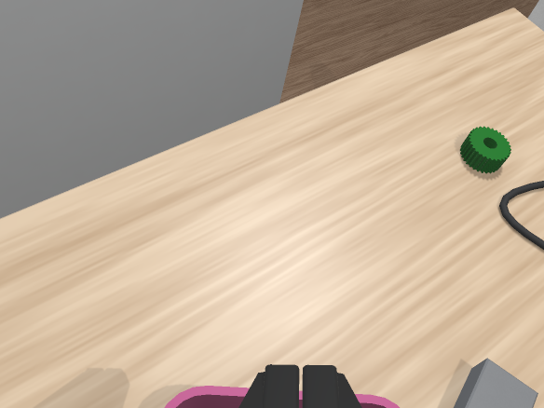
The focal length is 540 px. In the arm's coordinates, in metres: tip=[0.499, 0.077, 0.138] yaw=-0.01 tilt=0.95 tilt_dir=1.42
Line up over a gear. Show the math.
Gear: at (485, 149)
Going straight down, the gripper lands: below the image
Error right in the image ~ 0.152 m
Error up in the image ~ 0.198 m
Image right, in the arm's axes = (cos(yaw), sin(yaw)) = (cos(-0.01), sin(-0.01)) = (1.000, -0.010)
Image up, in the arm's axes = (-sin(yaw), cos(yaw)) = (0.010, 1.000)
Move = error right * image right + error up * image up = 0.152 * (1.000, -0.010) + 0.198 * (0.010, 1.000) = (0.154, 0.196) m
Goal = tip + move = (0.499, 0.077) + (0.154, 0.196) = (0.653, 0.273) m
Distance to move = sqrt(0.154**2 + 0.196**2) = 0.249 m
Lined up to begin with (within 0.02 m)? 0.249 >= 0.02, so no
